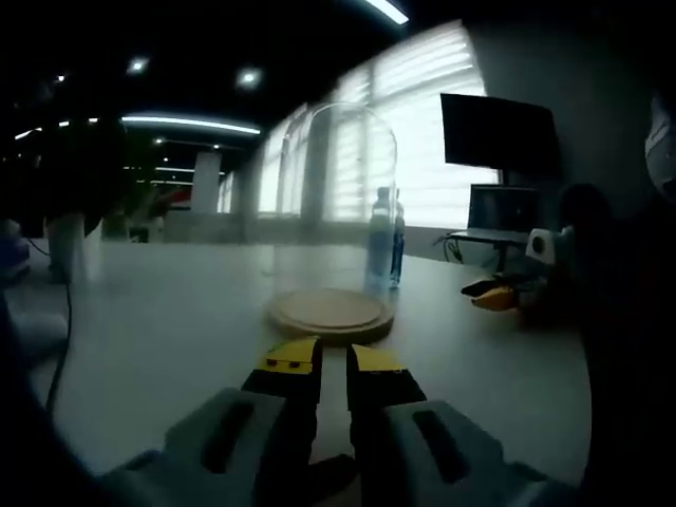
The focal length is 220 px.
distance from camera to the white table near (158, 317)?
Looks like 193 millimetres.
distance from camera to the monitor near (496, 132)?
Looks like 742 millimetres.
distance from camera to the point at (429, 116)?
Looks like 1419 millimetres.
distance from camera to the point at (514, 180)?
Looks like 808 millimetres.
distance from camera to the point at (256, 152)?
Looks like 4409 millimetres.
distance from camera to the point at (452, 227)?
Looks like 1343 millimetres.
